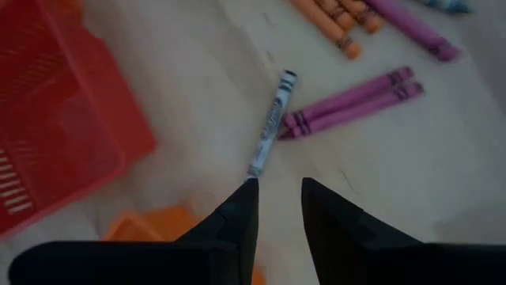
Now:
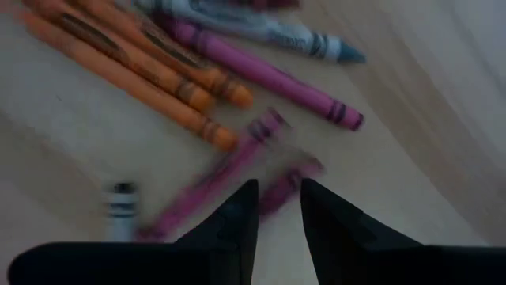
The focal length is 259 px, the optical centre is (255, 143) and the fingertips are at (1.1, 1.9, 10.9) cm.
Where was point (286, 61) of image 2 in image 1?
[409, 6]
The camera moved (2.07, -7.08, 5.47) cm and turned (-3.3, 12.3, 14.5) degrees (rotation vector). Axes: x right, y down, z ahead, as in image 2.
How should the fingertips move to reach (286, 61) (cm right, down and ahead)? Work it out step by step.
In image 1: (409, 6)
Lens distortion: small
Without the rotation = (409, 6) rotated by (3.3, -12.3, -14.5) degrees = (308, -27)
Shift in y = -27 − 61 = -88 px
Pixels from centre = -27 − 143 = -170 px
Depth = (focal length × move down − pixels from centre × move ahead) ÷ shift = (259 × (-7.08) − (-170) × 5.47) ÷ (-88) = (-1833.72 − (-929.9)) ÷ (-88) = -903.82 ÷ (-88) = 10.3 cm
Right of the camera = (x − centre x) × depth ÷ focal length = (286 − 255) × 10.3 ÷ 259 = 1.2 cm
Down from the camera = (y − centre y) × depth ÷ focal length = (61 − 143) × 10.3 ÷ 259 = -3.3 cm
Offset = (right, down, depth) − fingertips = (1.2, -3.3, 10.3) − (1.1, 1.9, 10.9) = (0.1, -5.2, -0.6) cm
Is that point where the fingertips would close? no
